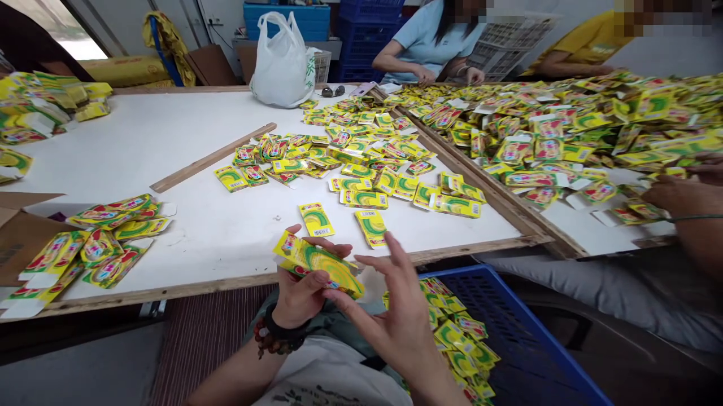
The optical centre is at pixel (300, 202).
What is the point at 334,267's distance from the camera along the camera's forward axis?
19.2cm

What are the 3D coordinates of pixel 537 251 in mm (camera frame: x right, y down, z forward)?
(727, 199, 541)

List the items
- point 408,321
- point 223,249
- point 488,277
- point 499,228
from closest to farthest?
1. point 408,321
2. point 223,249
3. point 499,228
4. point 488,277

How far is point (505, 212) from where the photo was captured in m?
0.464

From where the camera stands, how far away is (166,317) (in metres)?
0.801

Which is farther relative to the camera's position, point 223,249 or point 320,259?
point 223,249

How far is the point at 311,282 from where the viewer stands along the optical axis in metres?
0.170

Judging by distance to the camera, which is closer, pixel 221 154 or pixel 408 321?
pixel 408 321

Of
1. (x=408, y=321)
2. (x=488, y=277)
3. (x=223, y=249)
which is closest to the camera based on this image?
(x=408, y=321)

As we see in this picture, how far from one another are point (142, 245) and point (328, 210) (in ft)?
1.372

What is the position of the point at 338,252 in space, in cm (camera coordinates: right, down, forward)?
(4.7, 8.2, 21.9)

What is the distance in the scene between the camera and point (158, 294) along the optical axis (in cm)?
29.9

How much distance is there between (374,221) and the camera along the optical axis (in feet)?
1.353

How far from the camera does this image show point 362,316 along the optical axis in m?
0.162

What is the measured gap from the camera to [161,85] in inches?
54.89

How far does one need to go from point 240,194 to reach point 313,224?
22.3cm

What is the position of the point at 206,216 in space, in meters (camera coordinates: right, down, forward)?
(-0.233, 0.045, 0.433)

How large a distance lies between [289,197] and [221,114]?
0.674 metres

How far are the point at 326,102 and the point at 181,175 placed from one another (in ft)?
2.564

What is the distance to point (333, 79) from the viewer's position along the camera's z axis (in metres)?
2.172

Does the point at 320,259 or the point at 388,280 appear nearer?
the point at 388,280

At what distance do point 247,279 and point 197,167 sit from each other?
431 mm

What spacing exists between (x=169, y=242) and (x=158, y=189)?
0.204m
